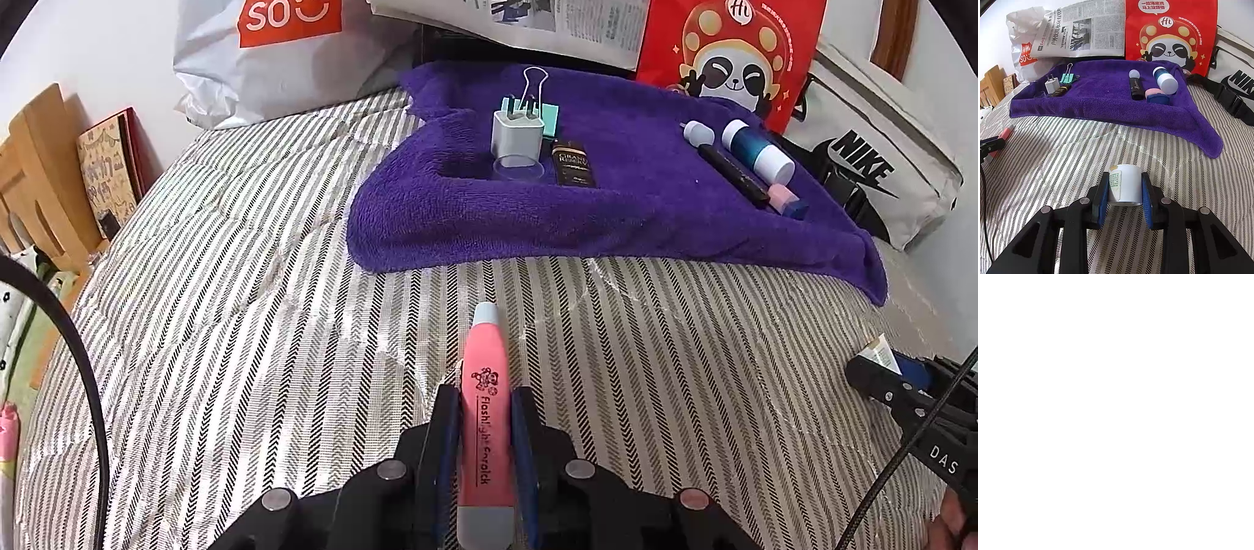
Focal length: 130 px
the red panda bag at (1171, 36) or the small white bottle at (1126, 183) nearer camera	The small white bottle
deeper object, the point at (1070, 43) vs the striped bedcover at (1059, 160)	The point at (1070, 43)
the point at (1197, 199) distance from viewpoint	10.0cm
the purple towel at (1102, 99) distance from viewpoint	15.7cm
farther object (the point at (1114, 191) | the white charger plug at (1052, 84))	The white charger plug at (1052, 84)
